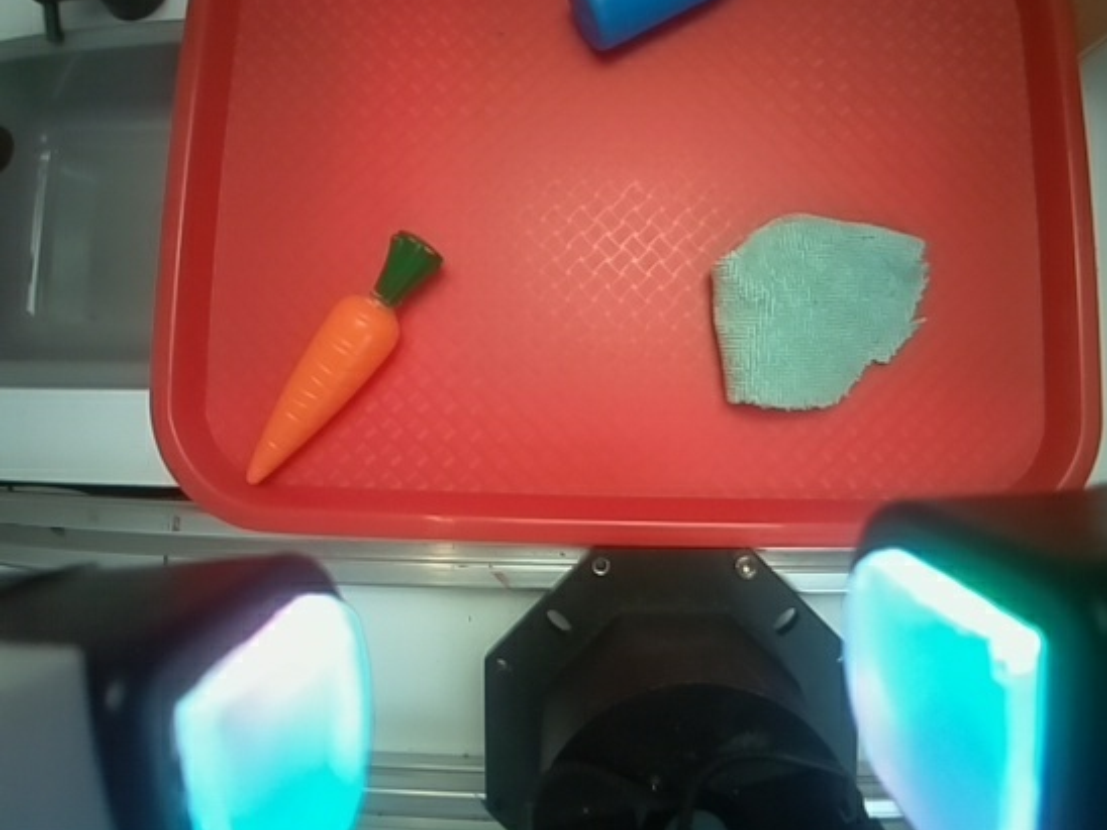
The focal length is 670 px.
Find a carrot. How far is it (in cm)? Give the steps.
Location: (332, 372)
Endpoints: (246, 470), (431, 248)
Span in pixels = sqrt((431 - 246)^2 + (470 - 248)^2) = 289 px
Real span ≈ 12.8 cm
Distance = focal length * real span / span in pixels = 670 * 12.8 / 289 = 29.7 cm
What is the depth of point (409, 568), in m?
0.293
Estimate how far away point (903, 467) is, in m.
0.301
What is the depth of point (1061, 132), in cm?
30.5
